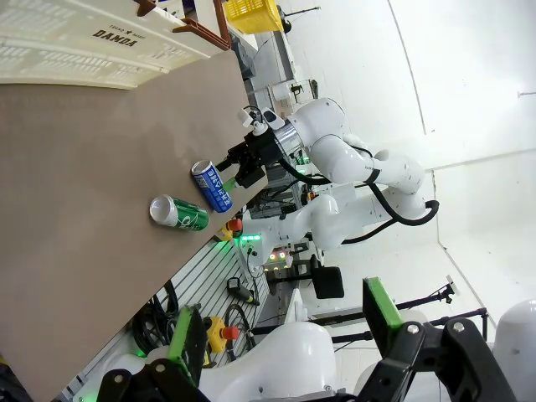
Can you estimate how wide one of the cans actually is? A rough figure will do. 0.06 m.
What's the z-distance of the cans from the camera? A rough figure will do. 0.68 m.
